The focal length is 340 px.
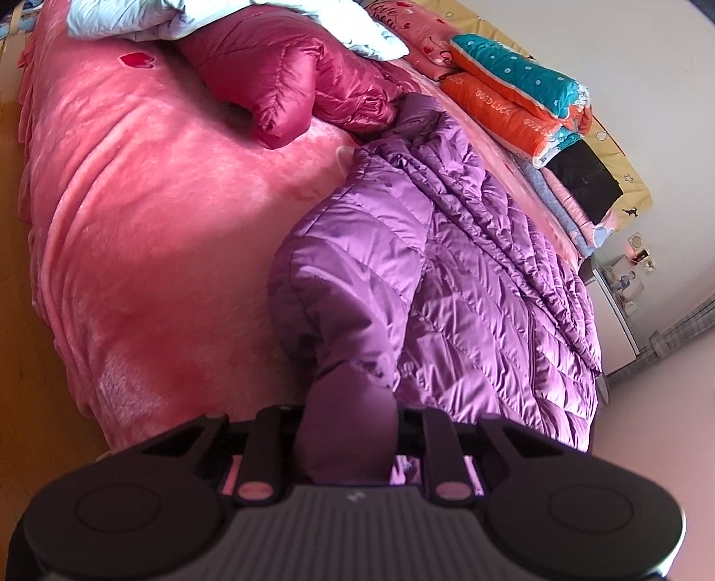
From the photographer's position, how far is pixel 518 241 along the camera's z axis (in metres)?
0.381

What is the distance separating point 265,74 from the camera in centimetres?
18.2

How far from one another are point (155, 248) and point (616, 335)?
1.814 metres

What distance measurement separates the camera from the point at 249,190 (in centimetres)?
21.5

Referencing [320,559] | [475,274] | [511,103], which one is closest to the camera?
[320,559]

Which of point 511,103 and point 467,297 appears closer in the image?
point 467,297

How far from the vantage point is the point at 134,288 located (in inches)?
5.67

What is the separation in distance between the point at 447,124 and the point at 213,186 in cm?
30.6

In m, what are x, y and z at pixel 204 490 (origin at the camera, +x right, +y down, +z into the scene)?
(-0.031, 0.039, 0.053)

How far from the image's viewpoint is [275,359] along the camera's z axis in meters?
0.160

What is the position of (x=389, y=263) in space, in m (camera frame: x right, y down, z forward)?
(0.021, -0.018, 0.221)

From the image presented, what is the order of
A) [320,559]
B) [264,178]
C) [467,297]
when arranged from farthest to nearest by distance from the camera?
[467,297]
[264,178]
[320,559]

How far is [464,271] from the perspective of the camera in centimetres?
30.5

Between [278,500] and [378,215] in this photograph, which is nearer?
[278,500]

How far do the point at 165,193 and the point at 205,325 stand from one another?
9.1 cm

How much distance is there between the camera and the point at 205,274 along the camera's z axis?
0.164 metres

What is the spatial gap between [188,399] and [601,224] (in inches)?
64.11

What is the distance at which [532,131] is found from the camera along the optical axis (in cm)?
111.0

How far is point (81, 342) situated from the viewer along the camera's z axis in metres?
0.154

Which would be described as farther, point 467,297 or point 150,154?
point 467,297

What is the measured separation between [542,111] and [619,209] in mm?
737

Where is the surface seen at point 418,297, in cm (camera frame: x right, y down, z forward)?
(4.6, 0.5, 25.2)

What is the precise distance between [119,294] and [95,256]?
0.031m
